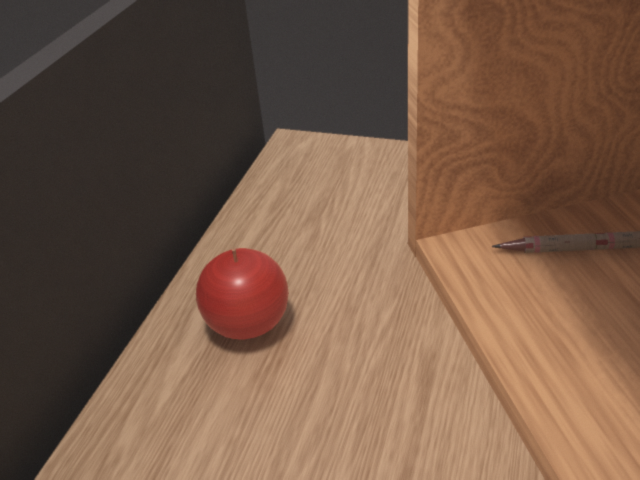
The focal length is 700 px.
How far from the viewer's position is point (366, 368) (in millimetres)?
470

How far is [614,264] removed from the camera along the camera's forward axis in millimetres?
505

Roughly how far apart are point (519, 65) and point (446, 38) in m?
0.060

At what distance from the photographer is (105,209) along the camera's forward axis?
1.614 ft

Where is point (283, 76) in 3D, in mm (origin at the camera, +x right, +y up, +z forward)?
(-116, 518, 2229)

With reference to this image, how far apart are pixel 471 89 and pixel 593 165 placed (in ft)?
0.448

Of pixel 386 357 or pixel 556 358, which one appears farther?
pixel 386 357

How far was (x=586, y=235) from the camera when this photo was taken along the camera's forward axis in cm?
51.3

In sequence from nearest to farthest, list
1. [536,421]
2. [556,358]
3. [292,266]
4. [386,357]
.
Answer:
[536,421] < [556,358] < [386,357] < [292,266]

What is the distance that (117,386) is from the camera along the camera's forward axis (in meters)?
0.474

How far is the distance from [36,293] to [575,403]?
332 mm

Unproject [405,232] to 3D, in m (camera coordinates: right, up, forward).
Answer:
(0.070, 0.006, 0.579)

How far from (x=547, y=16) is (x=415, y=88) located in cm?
9.5

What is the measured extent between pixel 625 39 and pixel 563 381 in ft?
0.778

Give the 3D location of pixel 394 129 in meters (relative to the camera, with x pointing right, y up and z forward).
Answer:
(0.203, 0.302, 1.923)

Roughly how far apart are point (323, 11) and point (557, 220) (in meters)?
2.252

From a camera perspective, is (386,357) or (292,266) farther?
(292,266)

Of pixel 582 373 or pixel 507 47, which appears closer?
pixel 582 373

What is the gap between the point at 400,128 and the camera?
1924 millimetres

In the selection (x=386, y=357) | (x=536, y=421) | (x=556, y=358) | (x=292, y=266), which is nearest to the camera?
(x=536, y=421)

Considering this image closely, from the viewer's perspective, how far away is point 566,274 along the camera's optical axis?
19.70 inches

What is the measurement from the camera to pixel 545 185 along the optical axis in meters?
0.543

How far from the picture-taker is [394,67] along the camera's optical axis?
2.219 m
